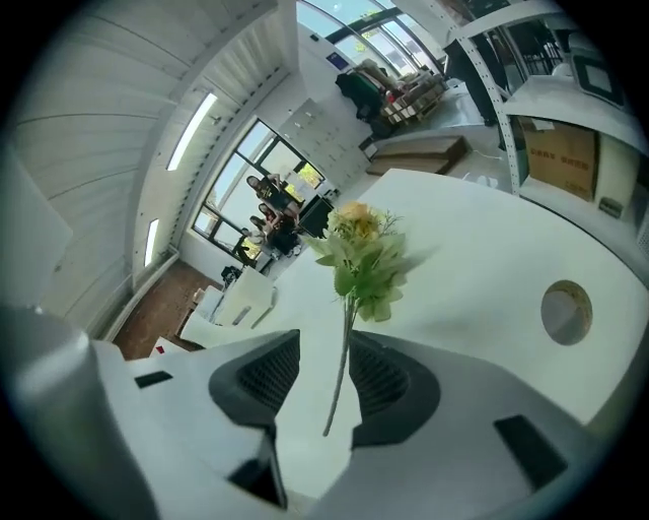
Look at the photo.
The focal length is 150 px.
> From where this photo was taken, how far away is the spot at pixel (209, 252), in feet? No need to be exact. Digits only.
12
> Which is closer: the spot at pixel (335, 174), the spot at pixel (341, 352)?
spot at pixel (341, 352)
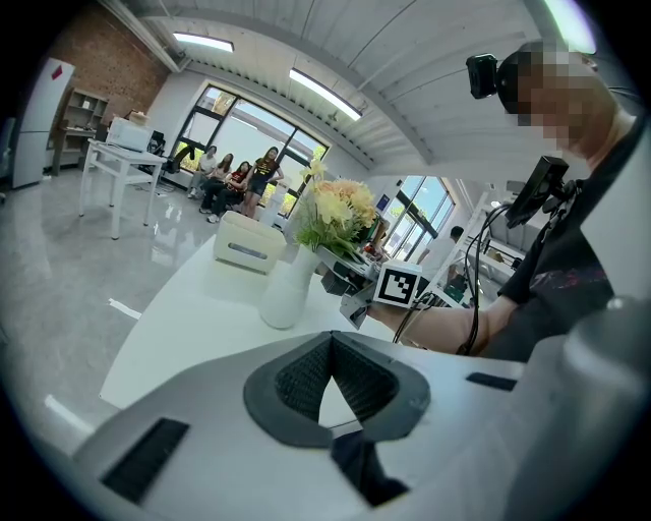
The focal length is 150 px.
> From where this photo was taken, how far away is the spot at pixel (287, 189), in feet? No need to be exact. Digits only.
10
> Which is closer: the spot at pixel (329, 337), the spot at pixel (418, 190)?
spot at pixel (329, 337)
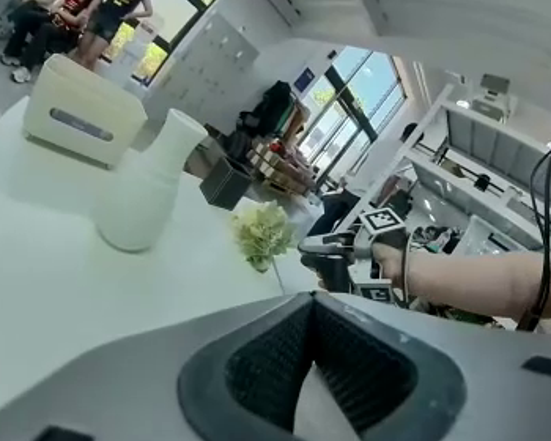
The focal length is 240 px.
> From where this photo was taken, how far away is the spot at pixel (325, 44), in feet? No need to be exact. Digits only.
11
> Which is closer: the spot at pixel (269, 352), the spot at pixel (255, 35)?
spot at pixel (269, 352)
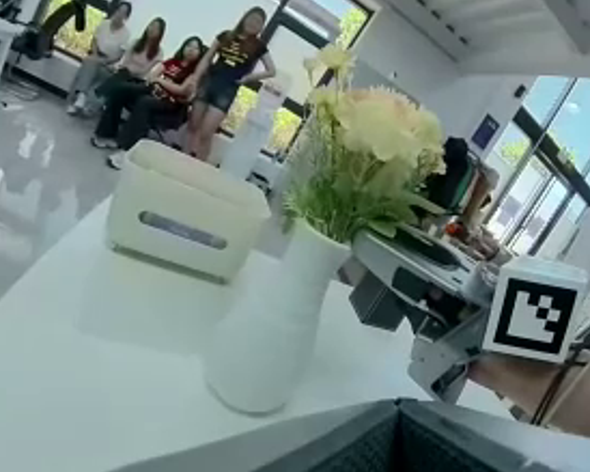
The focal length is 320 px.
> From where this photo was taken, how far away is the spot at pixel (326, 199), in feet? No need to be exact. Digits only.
1
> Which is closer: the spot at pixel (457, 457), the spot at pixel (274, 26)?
spot at pixel (457, 457)
